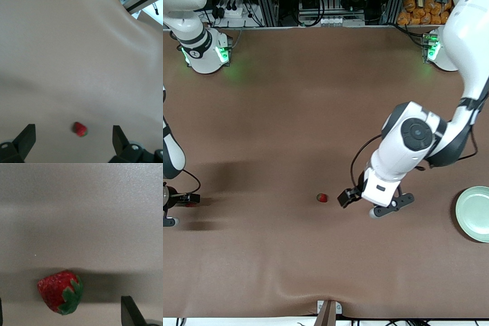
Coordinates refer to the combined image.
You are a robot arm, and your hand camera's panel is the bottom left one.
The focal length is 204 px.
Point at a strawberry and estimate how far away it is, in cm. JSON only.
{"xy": [60, 292], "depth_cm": 15.1}
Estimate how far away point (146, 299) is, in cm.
17.0
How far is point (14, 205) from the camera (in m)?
0.154
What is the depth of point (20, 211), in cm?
15.5
